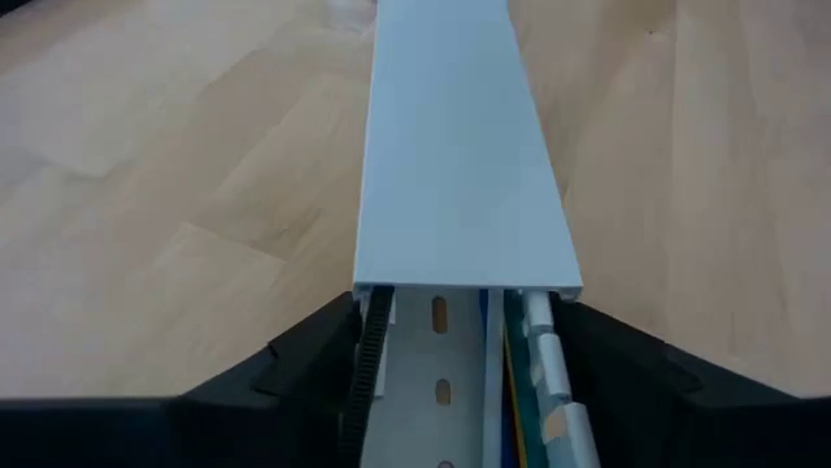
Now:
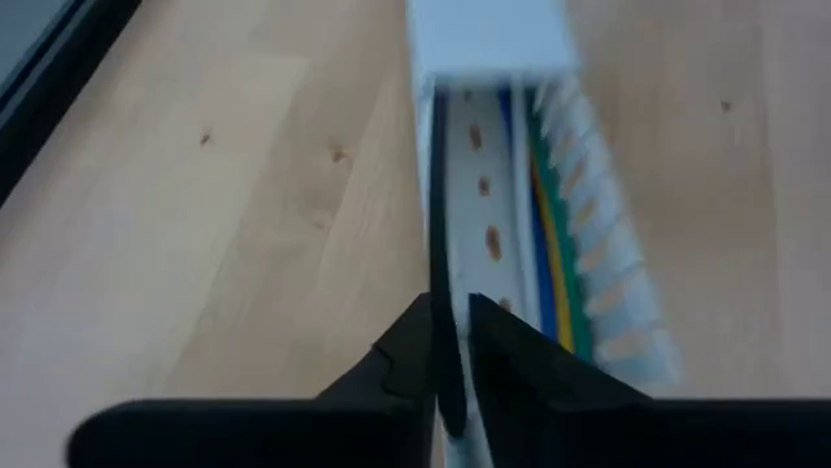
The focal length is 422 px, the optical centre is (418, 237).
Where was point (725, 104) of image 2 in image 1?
[649, 31]
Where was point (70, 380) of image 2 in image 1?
[125, 68]
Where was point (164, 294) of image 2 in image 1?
[219, 39]
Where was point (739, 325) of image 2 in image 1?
[644, 125]
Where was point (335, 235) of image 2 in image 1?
[364, 36]
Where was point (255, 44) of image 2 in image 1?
out of view
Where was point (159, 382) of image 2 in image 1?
[202, 81]
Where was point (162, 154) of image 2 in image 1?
out of view
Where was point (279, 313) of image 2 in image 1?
[311, 63]
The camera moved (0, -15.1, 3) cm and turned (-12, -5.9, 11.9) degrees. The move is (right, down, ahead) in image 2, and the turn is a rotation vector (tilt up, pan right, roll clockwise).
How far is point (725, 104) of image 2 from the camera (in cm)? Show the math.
In image 1: (649, 31)
Lens distortion: small
With the camera's turn undone = (649, 31) rotated by (12, 5.9, -11.9) degrees = (682, -174)
Disparity in y = -174 − 104 = -278 px
Pixels from centre = -174 − 237 = -411 px
Depth = (focal length × move down − pixels from centre × move ahead) ÷ disparity = (422 × (-15.1) − (-411) × 3) ÷ (-278) = (-6372.2 − (-1233)) ÷ (-278) = -5139.2 ÷ (-278) = 18.5 cm
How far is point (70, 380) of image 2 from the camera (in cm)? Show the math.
In image 1: (125, 68)
Lens distortion: small
With the camera's turn undone = (125, 68) rotated by (12, 5.9, -11.9) degrees = (124, 37)
Disparity in y = 37 − 380 = -343 px
Pixels from centre = 37 − 237 = -200 px
Depth = (focal length × move down − pixels from centre × move ahead) ÷ disparity = (422 × (-15.1) − (-200) × 3) ÷ (-343) = (-6372.2 − (-600)) ÷ (-343) = -5772.2 ÷ (-343) = 16.8 cm
